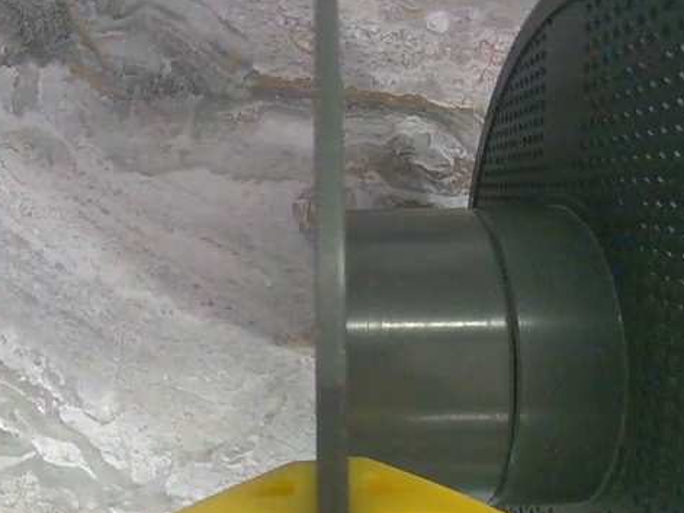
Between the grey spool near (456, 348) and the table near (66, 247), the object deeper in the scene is the table.
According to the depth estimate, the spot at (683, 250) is eleven centimetres from the camera.
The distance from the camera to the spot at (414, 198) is twenty-six centimetres.
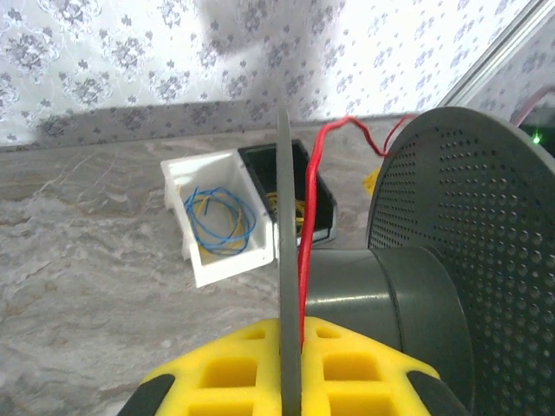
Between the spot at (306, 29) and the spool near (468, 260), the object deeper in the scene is the spot at (306, 29).
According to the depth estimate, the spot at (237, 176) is fifty-four centimetres from the camera.
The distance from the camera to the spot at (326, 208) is fifty-six centimetres.
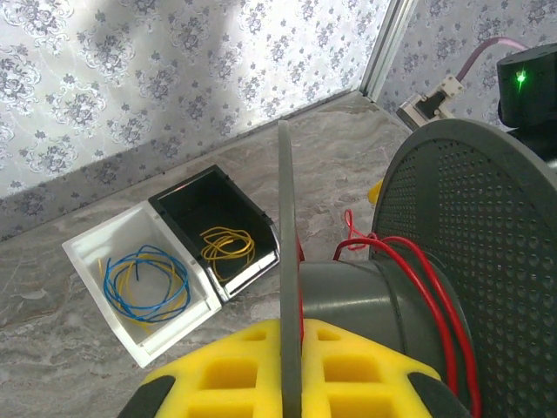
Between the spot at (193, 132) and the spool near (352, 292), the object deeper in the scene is the spot at (193, 132).
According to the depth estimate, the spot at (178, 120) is fifty-eight centimetres from the camera.
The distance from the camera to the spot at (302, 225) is sixty centimetres.
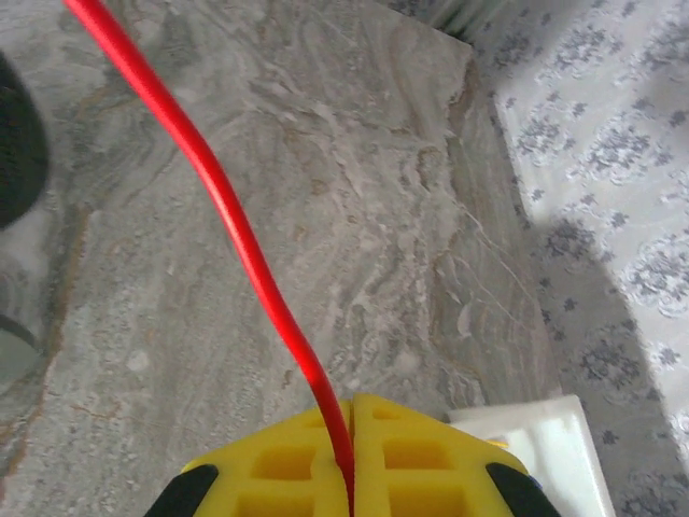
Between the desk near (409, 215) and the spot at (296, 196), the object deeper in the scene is the desk near (409, 215).
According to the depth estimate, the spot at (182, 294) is twenty-four centimetres from the camera.
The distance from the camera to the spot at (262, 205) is twenty-eight centimetres.
